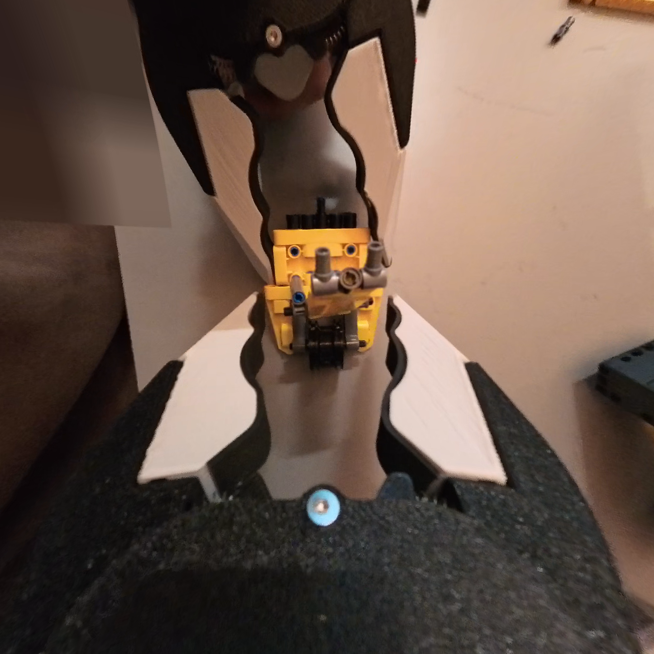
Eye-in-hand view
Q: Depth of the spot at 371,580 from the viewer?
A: Around 4.4 cm
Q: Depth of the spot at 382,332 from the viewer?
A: Around 19.3 cm
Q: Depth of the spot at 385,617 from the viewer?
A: Around 4.1 cm
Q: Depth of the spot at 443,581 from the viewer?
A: Around 4.4 cm
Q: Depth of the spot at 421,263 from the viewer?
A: Around 19.4 cm
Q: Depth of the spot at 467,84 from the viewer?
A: Around 19.6 cm
